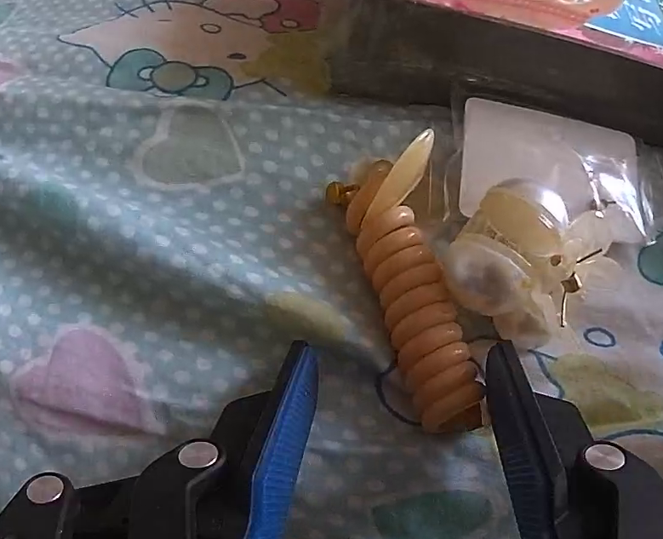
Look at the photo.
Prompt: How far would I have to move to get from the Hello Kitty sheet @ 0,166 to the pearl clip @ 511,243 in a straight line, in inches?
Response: roughly 5.5 in

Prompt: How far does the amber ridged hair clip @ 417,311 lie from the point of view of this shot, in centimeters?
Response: roughly 12.2 cm

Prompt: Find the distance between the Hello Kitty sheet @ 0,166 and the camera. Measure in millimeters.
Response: roughly 127 mm

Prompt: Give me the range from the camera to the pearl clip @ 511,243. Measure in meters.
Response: roughly 0.118 m

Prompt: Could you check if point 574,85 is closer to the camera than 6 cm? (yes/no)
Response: no

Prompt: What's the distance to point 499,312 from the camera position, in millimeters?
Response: roughly 116 mm

